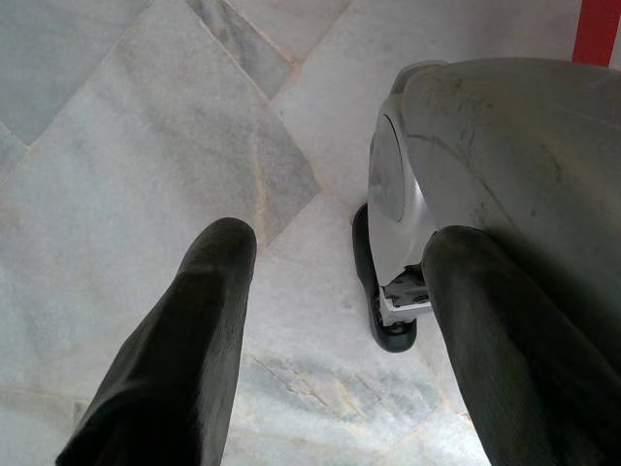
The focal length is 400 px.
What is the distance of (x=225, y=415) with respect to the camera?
0.075 metres

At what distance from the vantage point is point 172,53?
533mm

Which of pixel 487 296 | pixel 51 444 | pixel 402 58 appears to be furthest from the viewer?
pixel 51 444

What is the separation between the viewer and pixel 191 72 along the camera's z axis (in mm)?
535

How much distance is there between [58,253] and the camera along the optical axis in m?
0.572

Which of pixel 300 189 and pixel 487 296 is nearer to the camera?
pixel 487 296

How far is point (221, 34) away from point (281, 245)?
0.295 metres

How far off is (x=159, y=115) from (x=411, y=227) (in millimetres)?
457

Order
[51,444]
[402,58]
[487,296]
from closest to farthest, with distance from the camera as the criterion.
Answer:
[487,296]
[402,58]
[51,444]

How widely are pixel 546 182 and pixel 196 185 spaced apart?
518mm

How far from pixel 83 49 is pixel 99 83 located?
5.0 centimetres

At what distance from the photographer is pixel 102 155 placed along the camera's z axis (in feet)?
1.814

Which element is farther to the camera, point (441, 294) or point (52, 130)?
point (52, 130)

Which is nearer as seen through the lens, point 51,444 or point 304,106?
point 304,106

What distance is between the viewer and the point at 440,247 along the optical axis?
9.1 cm

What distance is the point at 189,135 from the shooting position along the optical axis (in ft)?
1.784

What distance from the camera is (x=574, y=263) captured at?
7.0cm

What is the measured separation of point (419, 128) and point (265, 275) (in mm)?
436

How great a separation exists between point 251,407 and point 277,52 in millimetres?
500

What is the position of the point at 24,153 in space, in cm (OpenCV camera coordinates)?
(-40.5, -11.0, 55.8)

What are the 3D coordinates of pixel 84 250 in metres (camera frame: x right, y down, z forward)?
(-0.326, 0.029, 0.569)

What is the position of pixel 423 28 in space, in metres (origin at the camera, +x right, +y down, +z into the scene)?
(0.147, -0.263, 0.507)

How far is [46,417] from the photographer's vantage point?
595 millimetres
